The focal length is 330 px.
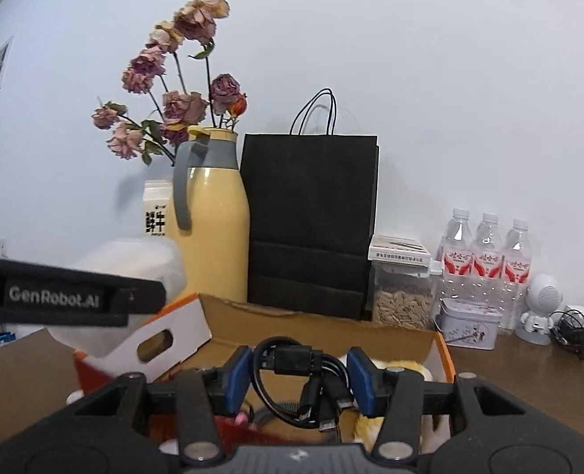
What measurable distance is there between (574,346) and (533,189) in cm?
32.0

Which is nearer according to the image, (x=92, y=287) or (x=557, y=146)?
(x=92, y=287)

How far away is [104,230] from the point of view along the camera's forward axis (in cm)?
86.6

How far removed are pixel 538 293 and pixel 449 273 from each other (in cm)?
18.7

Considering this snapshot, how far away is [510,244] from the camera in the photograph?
1.735 ft

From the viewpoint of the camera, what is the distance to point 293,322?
0.401m

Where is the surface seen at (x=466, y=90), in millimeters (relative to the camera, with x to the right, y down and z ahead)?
(340, -303, 546)

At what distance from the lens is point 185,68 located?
2.406ft

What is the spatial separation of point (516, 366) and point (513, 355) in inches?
1.64

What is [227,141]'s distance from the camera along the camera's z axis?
489mm

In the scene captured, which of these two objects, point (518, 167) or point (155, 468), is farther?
point (518, 167)

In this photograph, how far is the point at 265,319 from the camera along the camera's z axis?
41.3 centimetres

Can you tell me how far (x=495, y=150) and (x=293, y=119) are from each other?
0.413 m

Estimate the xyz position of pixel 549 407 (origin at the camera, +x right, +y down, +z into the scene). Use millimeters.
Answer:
(326, 203, 278)

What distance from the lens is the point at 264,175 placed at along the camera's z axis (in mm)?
588

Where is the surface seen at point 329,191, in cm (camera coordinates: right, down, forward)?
(6.1, -7.6, 54.4)

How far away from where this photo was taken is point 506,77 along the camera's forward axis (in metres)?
0.513

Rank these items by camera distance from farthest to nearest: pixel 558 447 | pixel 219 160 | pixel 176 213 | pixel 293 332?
pixel 219 160 → pixel 176 213 → pixel 293 332 → pixel 558 447

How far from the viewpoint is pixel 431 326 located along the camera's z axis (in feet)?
1.682

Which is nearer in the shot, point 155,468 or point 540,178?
point 155,468

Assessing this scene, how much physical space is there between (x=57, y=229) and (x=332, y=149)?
0.987m

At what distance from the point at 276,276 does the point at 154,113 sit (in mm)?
550

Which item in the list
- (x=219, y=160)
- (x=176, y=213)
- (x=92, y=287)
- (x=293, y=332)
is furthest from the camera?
(x=219, y=160)
